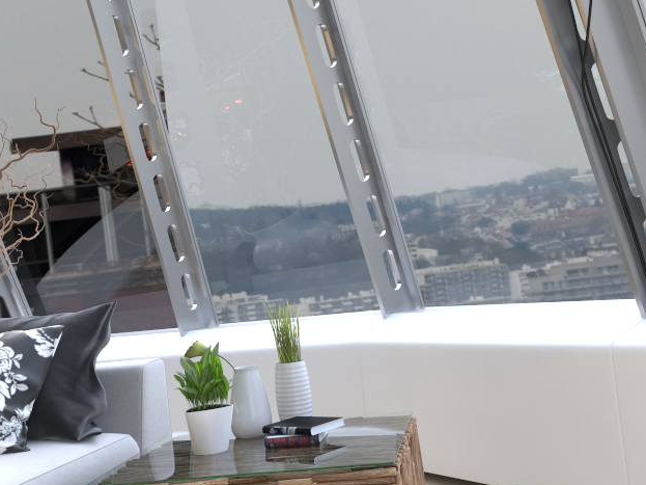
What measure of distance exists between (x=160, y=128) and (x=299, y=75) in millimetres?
910

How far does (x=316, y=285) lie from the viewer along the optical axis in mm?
5111

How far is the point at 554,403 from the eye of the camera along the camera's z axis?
3431 millimetres

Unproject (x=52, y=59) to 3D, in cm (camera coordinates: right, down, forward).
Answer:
(-157, -106, 530)

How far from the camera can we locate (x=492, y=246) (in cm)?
428

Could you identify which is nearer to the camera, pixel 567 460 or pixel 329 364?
pixel 567 460

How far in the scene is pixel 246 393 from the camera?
3341 mm

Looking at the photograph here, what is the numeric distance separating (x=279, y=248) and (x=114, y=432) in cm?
156

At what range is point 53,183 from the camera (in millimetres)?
5581

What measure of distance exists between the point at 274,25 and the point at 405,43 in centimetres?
83

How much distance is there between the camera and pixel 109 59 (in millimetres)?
4842

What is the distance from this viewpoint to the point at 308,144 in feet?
16.0

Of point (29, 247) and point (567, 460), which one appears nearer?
point (567, 460)

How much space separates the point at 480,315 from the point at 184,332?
1.86 metres

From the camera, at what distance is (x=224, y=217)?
17.1ft

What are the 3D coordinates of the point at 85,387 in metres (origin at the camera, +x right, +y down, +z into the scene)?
(-0.96, 0.59, 3.74)

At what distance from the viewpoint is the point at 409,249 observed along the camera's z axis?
188 inches

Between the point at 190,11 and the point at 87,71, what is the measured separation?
2.54 feet

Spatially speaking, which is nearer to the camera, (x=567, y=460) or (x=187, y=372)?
(x=187, y=372)

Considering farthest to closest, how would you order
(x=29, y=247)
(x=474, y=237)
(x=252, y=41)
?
1. (x=29, y=247)
2. (x=252, y=41)
3. (x=474, y=237)

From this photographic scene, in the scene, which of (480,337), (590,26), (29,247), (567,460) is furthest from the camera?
(29,247)

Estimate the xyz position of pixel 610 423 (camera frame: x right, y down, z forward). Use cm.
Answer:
(100, 63, 322)

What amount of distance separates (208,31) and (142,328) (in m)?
1.90
